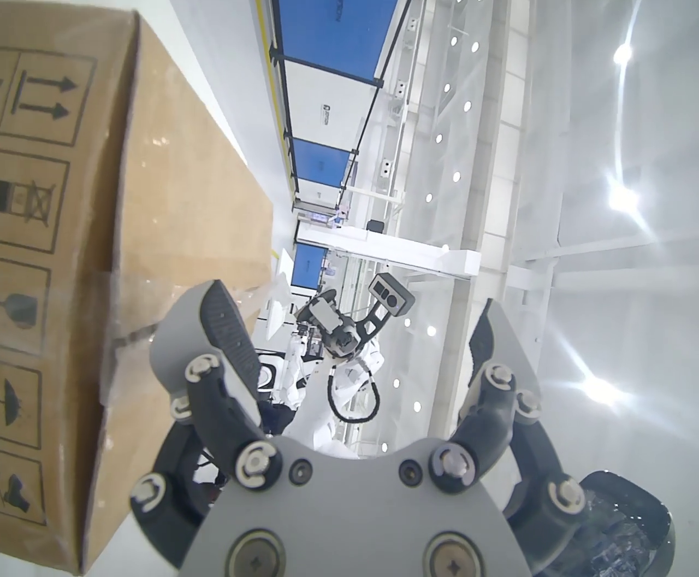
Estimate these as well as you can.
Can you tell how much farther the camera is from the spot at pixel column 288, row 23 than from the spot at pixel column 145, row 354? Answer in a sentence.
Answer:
The depth offset of the spot at pixel column 288, row 23 relative to the spot at pixel column 145, row 354 is 1.99 m.
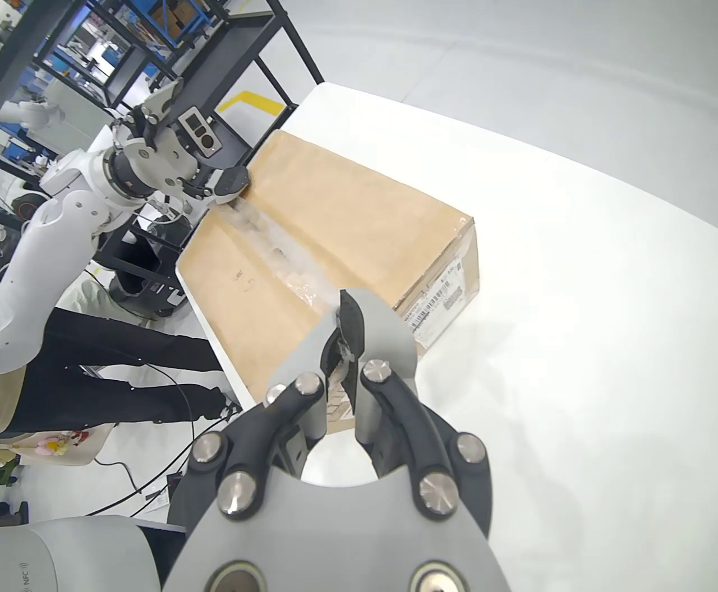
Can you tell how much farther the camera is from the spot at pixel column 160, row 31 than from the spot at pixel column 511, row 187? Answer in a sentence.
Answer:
The depth offset of the spot at pixel column 160, row 31 relative to the spot at pixel column 511, row 187 is 2.13 m.
